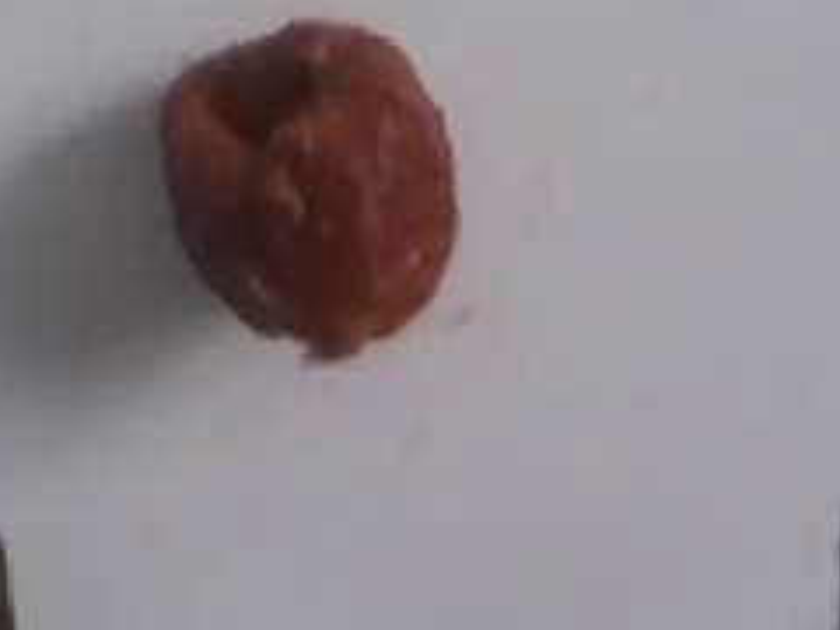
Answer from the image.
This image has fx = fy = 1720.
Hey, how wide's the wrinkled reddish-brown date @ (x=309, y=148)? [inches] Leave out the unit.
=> 1.0
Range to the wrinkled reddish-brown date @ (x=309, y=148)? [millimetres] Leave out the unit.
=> 142
